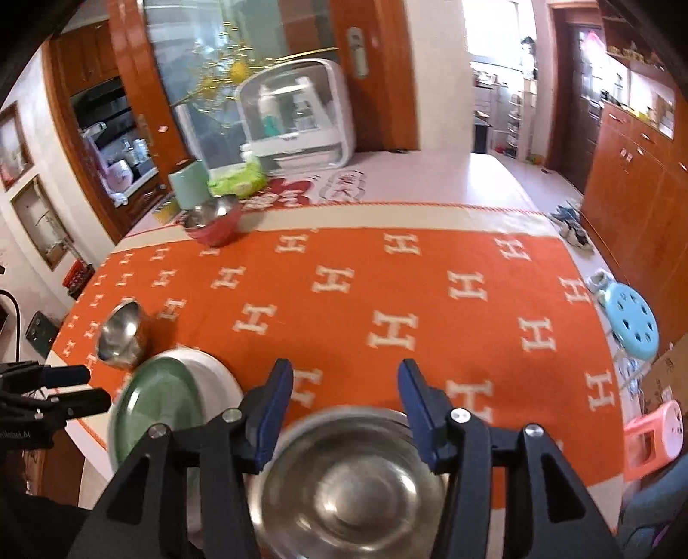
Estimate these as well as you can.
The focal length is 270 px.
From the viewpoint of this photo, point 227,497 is 4.3cm away.
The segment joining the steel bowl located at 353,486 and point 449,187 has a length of 51.7cm.
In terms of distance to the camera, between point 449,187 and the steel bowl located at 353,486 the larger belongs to point 449,187.
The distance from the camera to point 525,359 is 22.7cm.
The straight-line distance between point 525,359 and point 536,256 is 18.2cm.
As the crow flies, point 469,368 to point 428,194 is 34.9cm.
